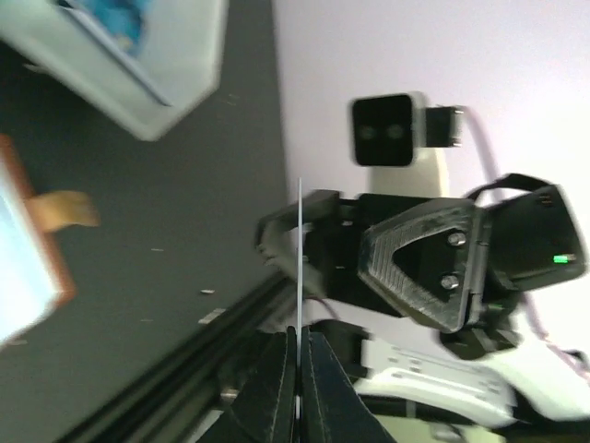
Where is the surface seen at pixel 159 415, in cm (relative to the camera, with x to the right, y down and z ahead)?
(-11.8, 16.6, 31.1)

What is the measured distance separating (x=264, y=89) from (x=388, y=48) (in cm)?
27.8

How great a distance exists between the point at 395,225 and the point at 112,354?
0.758 feet

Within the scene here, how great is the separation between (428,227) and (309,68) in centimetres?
65.1

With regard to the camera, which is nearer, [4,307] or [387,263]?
[387,263]

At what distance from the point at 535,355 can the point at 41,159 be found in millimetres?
429

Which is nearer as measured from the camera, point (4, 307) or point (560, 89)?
point (4, 307)

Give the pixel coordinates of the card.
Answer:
(300, 258)

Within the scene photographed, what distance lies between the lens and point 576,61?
0.601m

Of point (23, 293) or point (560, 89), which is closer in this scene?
point (23, 293)

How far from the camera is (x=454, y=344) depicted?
292 millimetres

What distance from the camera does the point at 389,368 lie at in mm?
437

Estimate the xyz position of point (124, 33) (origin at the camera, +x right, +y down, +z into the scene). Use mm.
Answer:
(-129, -143, 269)

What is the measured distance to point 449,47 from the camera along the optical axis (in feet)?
2.156

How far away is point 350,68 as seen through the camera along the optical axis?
70.9 cm

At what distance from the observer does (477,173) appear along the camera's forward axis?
0.667 m

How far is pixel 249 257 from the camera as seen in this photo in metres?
0.505

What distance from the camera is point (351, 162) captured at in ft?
2.403
